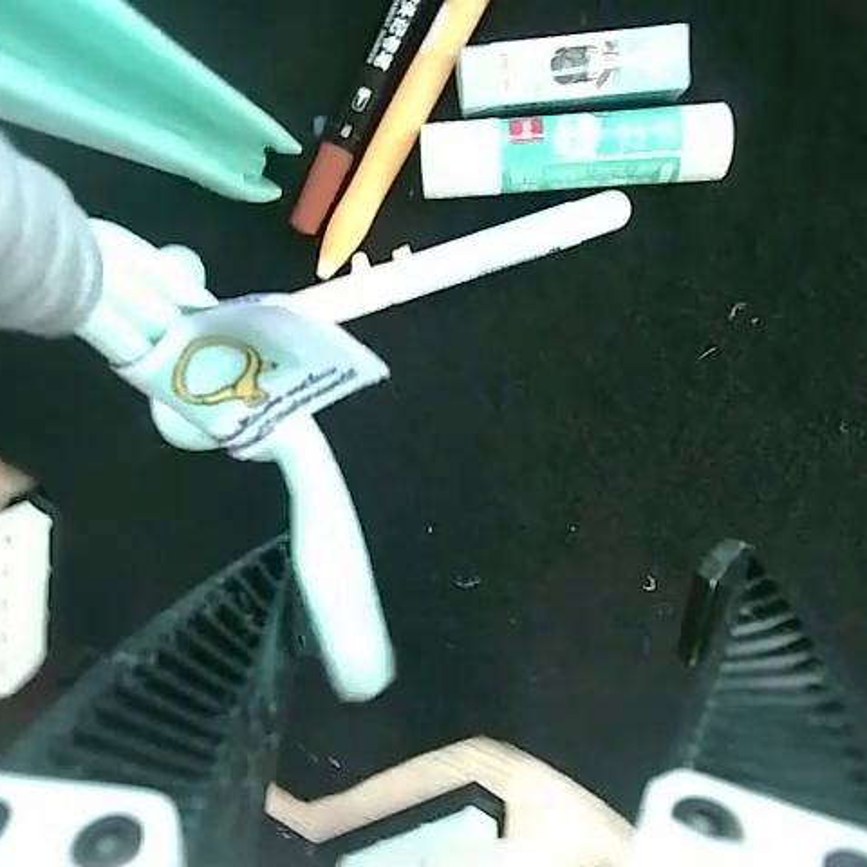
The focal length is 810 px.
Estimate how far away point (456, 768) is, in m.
0.27
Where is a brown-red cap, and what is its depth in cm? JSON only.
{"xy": [320, 188], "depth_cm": 24.1}
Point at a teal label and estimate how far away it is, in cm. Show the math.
Pixel: (580, 149)
Opposite edges: (502, 157), (682, 143)
Size in the image = sqrt((682 - 502)^2 + (157 - 143)^2) = 181 px
Physical size ≈ 5.0 cm
Depth = focal length * physical size / size in the image = 810 * 5.0 / 181 = 22.4 cm
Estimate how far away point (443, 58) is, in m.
0.24
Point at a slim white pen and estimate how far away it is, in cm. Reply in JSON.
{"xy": [490, 253], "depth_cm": 23.1}
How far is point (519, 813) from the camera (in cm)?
26.7
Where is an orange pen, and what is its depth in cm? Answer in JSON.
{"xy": [409, 127], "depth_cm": 23.9}
